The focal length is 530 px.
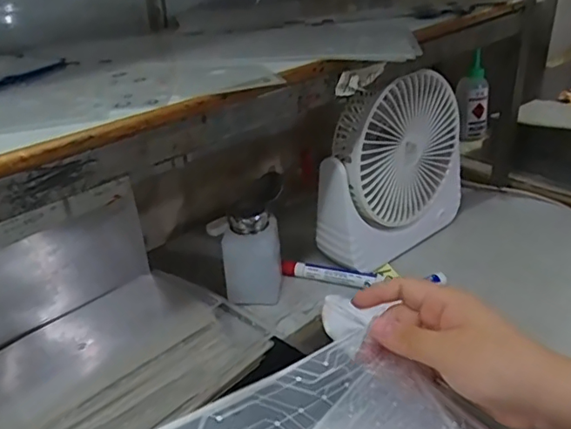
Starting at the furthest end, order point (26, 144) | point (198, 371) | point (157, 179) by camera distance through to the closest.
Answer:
point (157, 179) > point (198, 371) > point (26, 144)

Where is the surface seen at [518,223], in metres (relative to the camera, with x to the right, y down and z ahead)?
(0.297, 0.012, 0.676)

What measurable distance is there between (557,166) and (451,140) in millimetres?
241

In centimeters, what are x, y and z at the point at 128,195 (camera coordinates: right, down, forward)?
(-15.5, -1.9, 52.5)

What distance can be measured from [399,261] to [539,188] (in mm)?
285

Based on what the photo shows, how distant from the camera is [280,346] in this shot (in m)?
0.500

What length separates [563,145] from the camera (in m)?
0.748

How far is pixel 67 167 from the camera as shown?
30.1cm

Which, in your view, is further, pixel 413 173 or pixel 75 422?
pixel 413 173

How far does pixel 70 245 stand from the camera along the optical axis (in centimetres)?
49.7

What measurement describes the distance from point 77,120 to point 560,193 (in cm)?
66.8

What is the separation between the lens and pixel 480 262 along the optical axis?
0.600 meters

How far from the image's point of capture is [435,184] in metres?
0.621

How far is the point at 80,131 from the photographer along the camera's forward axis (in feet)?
0.971

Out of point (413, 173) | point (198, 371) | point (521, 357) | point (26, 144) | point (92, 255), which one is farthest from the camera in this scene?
point (413, 173)

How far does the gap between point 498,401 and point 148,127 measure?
27.8cm

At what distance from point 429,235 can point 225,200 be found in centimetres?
30.9

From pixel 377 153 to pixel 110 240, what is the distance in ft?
0.924

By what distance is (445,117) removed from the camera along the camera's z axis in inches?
23.42

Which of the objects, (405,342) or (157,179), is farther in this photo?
(157,179)

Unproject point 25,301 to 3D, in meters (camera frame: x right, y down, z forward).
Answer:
(-0.235, 0.078, 0.480)

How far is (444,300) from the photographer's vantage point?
1.239 feet

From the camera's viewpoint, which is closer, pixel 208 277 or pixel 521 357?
pixel 521 357
